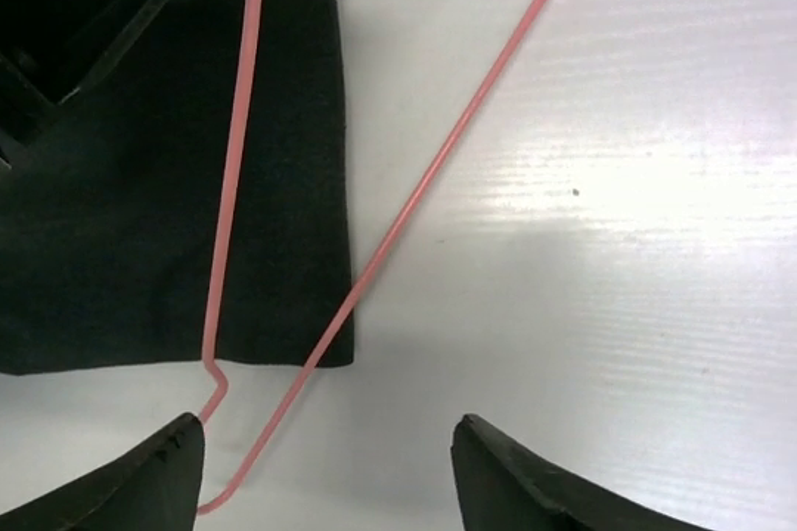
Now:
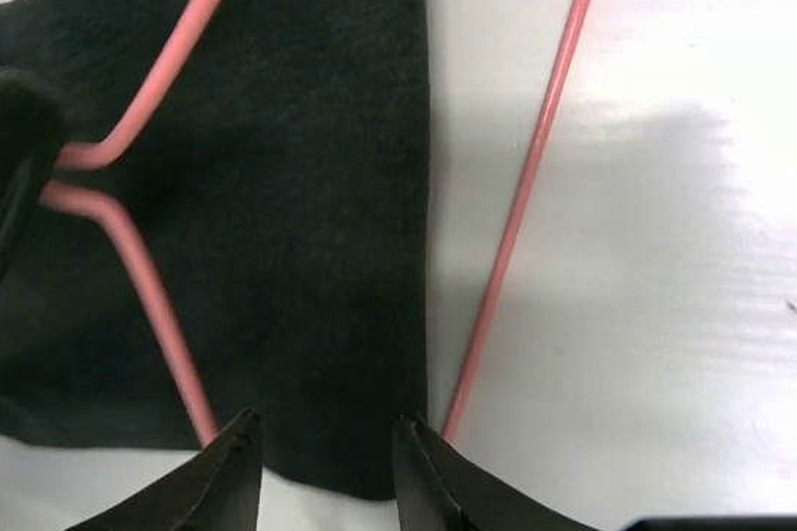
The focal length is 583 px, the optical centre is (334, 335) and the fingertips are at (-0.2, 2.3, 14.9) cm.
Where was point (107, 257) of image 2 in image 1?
[92, 206]
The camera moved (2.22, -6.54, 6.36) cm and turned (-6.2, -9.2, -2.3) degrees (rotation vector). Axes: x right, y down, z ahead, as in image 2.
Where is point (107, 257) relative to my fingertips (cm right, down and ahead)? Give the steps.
Same point in image 1: (92, 206)
Lens distortion: small
Corrected for the turn = (92, 206) rotated by (6.2, 9.2, 2.3) degrees = (197, 139)
Parallax in y = 139 - 257 = -118 px
Pixels from centre = 139 - 335 = -196 px
Depth = (focal length × move down - pixels from centre × move ahead) / parallax = (583 × (-6.54) - (-196) × 6.36) / (-118) = (-3812.82 - (-1246.56)) / (-118) = -2566.26 / (-118) = 21.7 cm
Right of the camera = (x - centre x) × depth / focal length = (107 - 334) × 21.7 / 583 = -8.4 cm
Down from the camera = (y - centre y) × depth / focal length = (257 - 335) × 21.7 / 583 = -2.9 cm
Offset = (right, down, depth) - fingertips = (-8.4, -2.9, 21.7) - (-0.2, 2.3, 14.9) = (-8.2, -5.2, 6.8) cm
If I closed now, would that point be between the fingertips? no
